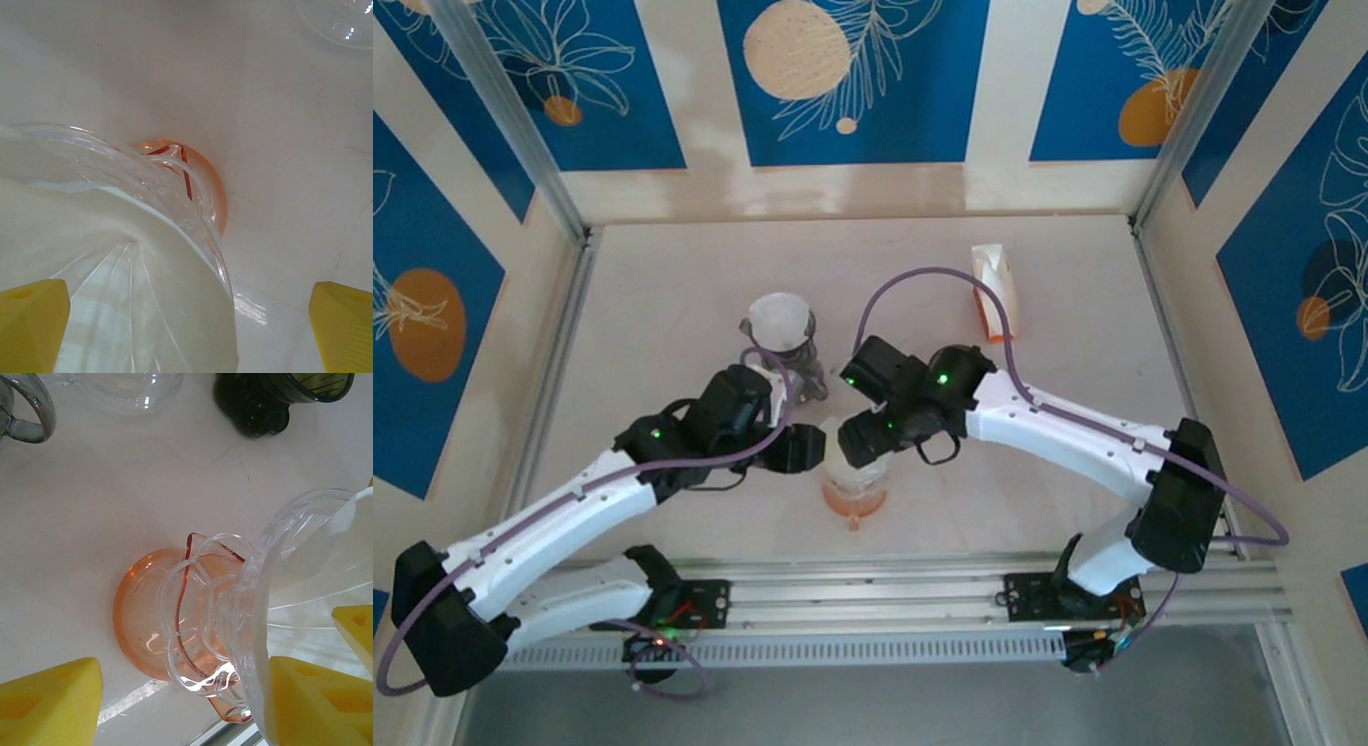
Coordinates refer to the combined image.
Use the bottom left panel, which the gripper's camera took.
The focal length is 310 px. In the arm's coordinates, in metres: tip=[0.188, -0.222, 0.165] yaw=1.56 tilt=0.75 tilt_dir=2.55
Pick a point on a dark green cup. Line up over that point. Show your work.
Dark green cup: pixel (272, 400)
Spot straight below the gripper: (91, 636)
Error right in the picture ≈ 0.157 m
Error up in the picture ≈ 0.219 m
Picture right, in the arm's axes = (cos(yaw), sin(yaw)) = (cos(1.56), sin(1.56)) = (0.011, 1.000)
Picture up, in the arm's axes = (-sin(yaw), cos(yaw)) = (-1.000, 0.011)
Move = error right * picture right + error up * picture up = 0.157 * (0.011, 1.000) + 0.219 * (-1.000, 0.011) = (-0.217, 0.159) m
Target = tip + move = (0.188, -0.222) + (-0.217, 0.159) = (-0.029, -0.063) m
Distance to move = sqrt((-0.217)^2 + 0.159^2) = 0.269 m
Lined up before moving (within 0.02 m)? 0.269 >= 0.02, so no
